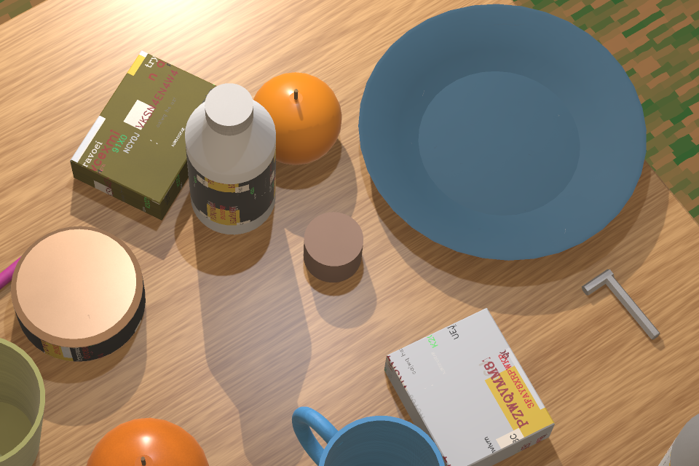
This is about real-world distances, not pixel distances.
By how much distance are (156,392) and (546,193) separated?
0.982 feet

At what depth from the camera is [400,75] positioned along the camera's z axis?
1.271 meters

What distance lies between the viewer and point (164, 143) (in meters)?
1.230

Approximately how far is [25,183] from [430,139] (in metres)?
0.280

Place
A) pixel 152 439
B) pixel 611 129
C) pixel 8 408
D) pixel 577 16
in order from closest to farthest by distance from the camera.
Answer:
pixel 152 439, pixel 8 408, pixel 611 129, pixel 577 16

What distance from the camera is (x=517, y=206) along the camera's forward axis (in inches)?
49.09

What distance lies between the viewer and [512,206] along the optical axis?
4.090ft

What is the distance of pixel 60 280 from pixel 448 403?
10.31 inches

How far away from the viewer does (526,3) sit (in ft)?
6.815

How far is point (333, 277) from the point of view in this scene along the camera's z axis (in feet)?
3.986

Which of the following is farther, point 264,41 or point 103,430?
point 264,41

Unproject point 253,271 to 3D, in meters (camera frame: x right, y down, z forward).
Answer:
(-0.064, 0.026, 1.224)

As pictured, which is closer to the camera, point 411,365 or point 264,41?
point 411,365

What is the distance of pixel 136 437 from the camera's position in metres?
1.101

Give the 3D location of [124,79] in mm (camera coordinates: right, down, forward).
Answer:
(-154, -105, 1250)

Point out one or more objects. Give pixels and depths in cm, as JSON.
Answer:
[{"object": "box", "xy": [143, 136], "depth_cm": 123.2}, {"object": "can", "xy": [79, 293], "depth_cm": 117.4}]

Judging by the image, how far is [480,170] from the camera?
1257mm

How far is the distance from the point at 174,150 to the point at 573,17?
3.088 ft
